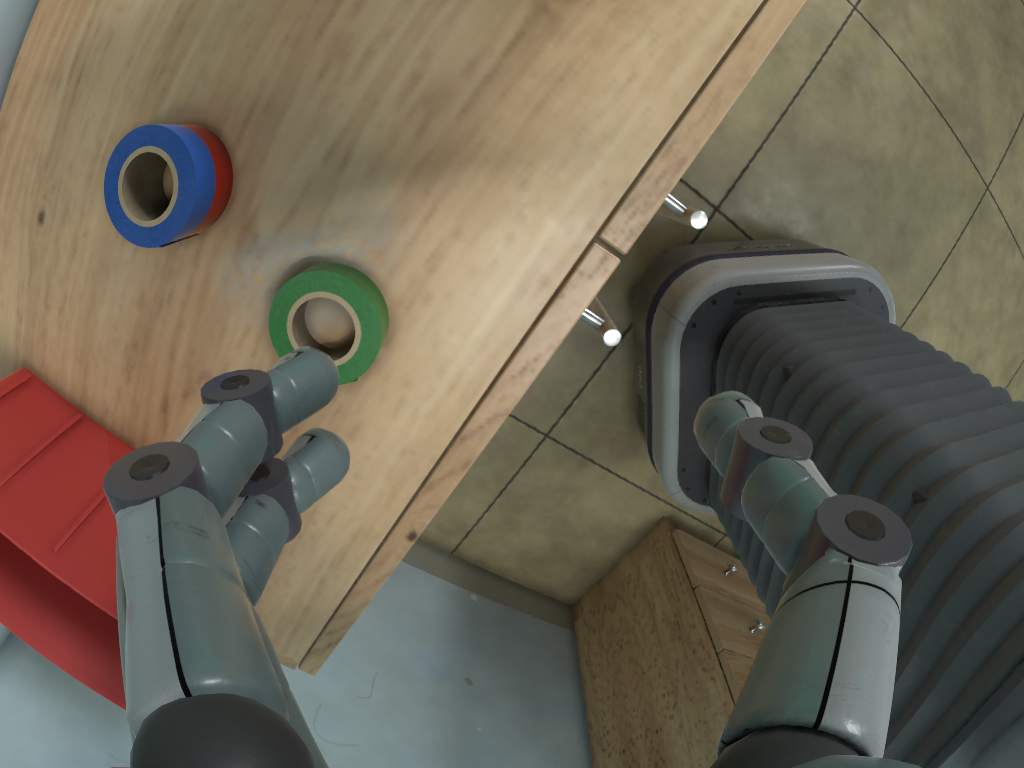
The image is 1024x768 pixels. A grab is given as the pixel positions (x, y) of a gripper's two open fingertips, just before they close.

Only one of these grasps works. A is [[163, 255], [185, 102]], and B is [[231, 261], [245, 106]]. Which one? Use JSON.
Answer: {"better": "A", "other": "slips"}

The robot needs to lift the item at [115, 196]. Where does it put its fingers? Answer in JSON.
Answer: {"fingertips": [[176, 105], [185, 257]]}

